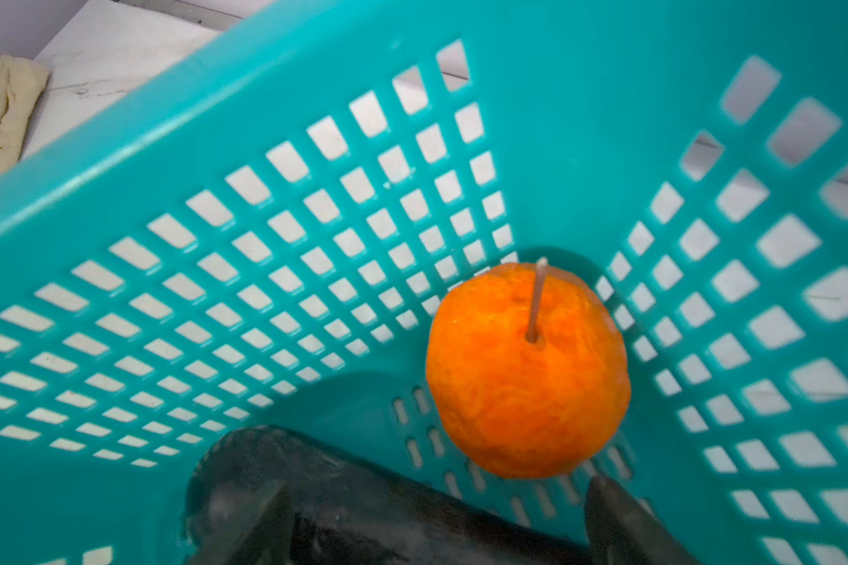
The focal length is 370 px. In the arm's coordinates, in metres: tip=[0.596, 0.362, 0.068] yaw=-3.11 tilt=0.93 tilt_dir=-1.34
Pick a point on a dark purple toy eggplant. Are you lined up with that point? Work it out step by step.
Dark purple toy eggplant: at (369, 517)
Where the gripper would land if lowered vertically: (438, 496)
Error right in the picture ≈ -0.018 m
Error up in the picture ≈ -0.004 m
Picture right, in the arm's axes = (cos(yaw), sin(yaw)) = (cos(-3.11), sin(-3.11)) = (-1.000, -0.032)
Picture up, in the arm's axes = (-sin(yaw), cos(yaw)) = (0.032, -1.000)
Move = error right × picture right + error up × picture up = -0.018 × (-1.000, -0.032) + (-0.004) × (0.032, -1.000) = (0.018, 0.005) m
Goal = tip + move = (0.596, 0.362) + (0.018, 0.005) = (0.614, 0.367) m
Distance to move = √(0.018² + 0.005²) = 0.019 m
Lined up (within 0.02 m)? 0.019 < 0.02, so yes
